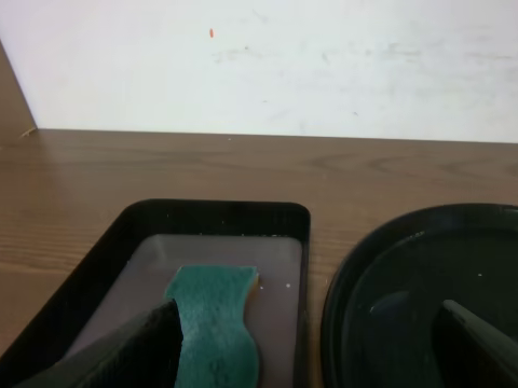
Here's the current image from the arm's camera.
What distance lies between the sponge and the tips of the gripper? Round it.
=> 20 centimeters
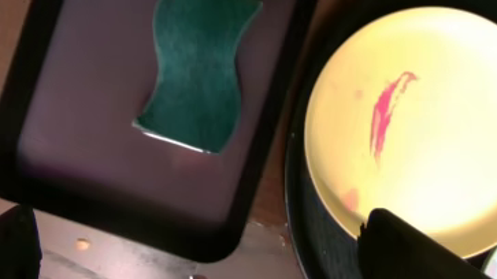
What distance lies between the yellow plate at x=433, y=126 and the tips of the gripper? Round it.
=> 30 centimeters
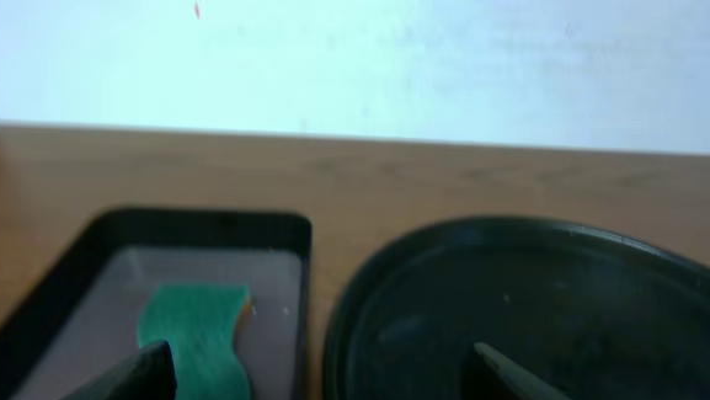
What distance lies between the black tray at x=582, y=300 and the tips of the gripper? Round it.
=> 32 centimeters
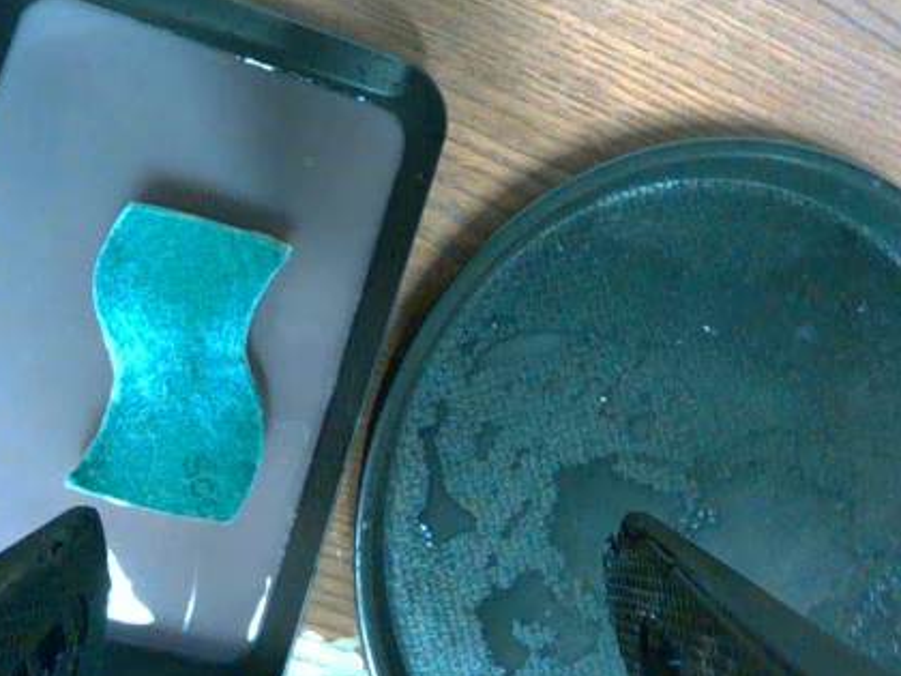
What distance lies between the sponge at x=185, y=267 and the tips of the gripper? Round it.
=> 19 centimeters
